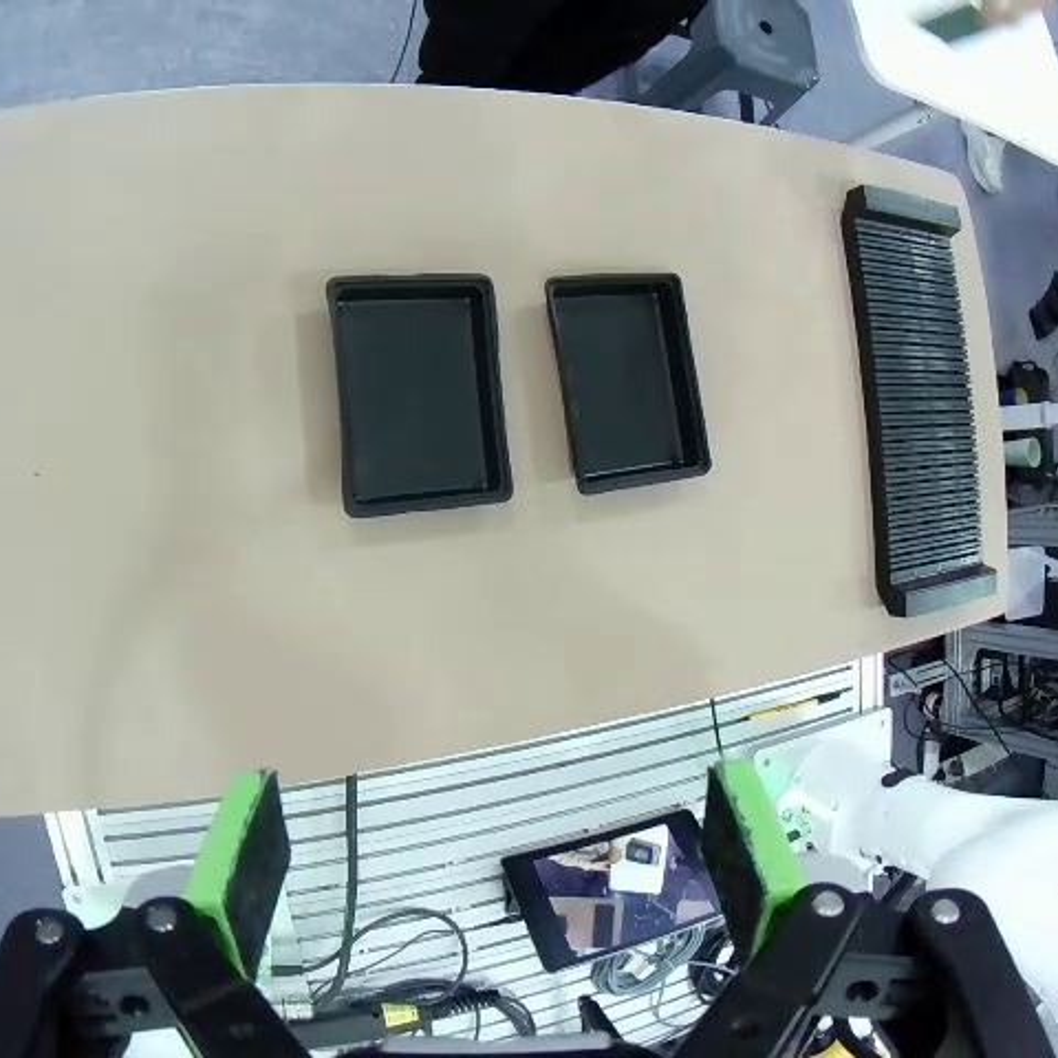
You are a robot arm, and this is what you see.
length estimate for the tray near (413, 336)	0.190m
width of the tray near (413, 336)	0.131m
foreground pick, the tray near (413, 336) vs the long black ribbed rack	The tray
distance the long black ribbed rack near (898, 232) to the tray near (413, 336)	0.589m
